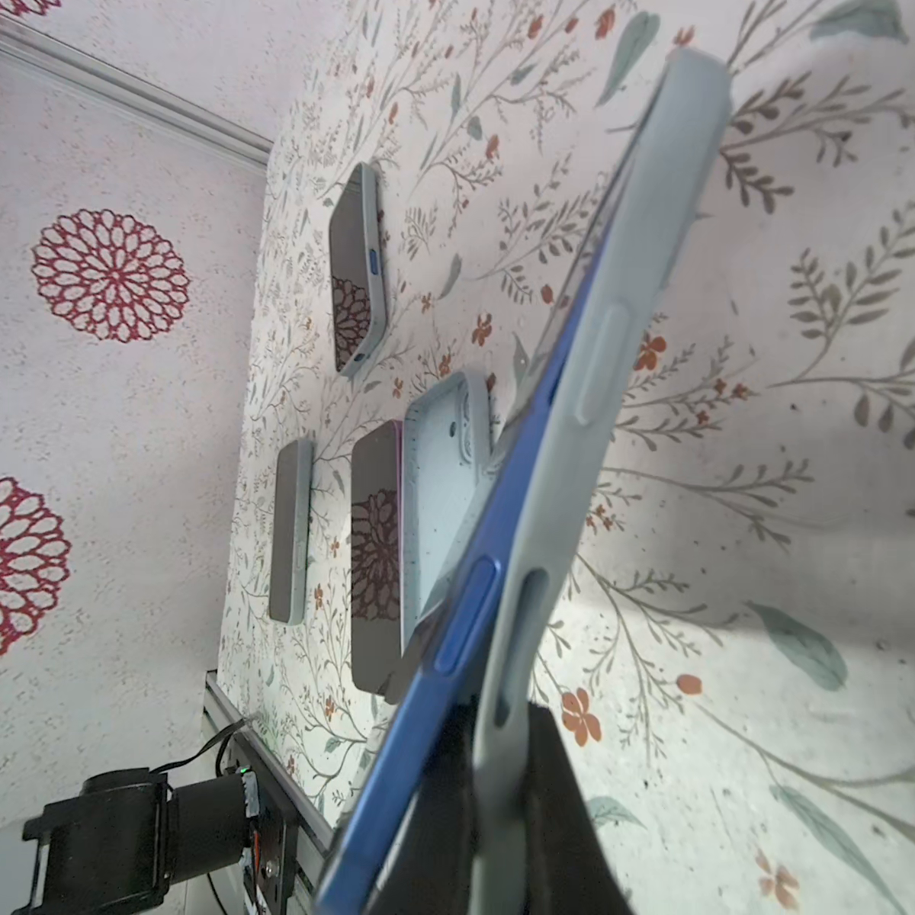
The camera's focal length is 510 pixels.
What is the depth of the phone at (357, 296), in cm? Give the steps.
Actual size ≈ 15.2 cm
Endpoints: (352, 172), (361, 364)
Size in pixels = √((361 − 352)² + (364 − 172)²) = 192 px
Distance from the camera = focal length × actual size ÷ size in pixels = 510 × 15.2 ÷ 192 = 40.4 cm
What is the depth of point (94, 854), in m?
0.330
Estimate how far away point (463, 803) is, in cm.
7.0
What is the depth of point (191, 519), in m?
0.714
